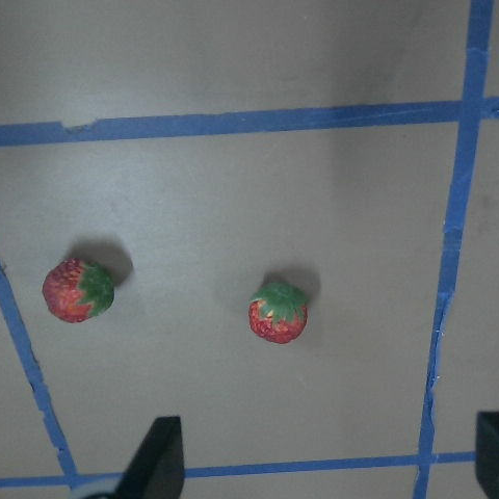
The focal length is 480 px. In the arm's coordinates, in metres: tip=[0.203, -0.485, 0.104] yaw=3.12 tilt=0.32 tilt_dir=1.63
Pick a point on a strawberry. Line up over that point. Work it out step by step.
Strawberry: pixel (78, 291)
Spot straight below the gripper: (306, 274)
Gap right in the picture ≈ -0.111 m
Gap up in the picture ≈ 0.010 m (as if seen from straight overhead; perspective puts the point's pixel below the landing spot)
Picture right, in the arm's axes = (cos(yaw), sin(yaw)) = (cos(3.12), sin(3.12)) = (-1.000, 0.022)
Picture up, in the arm's axes = (-sin(yaw), cos(yaw)) = (-0.022, -1.000)
Move = gap right × picture right + gap up × picture up = -0.111 × (-1.000, 0.022) + 0.010 × (-0.022, -1.000) = (0.111, -0.012) m
Goal = tip + move = (0.203, -0.485) + (0.111, -0.012) = (0.314, -0.497) m
Distance to move = √(0.111² + (-0.012)²) = 0.112 m
Lined up to begin with (within 0.02 m)? 0.112 ≥ 0.02, so no
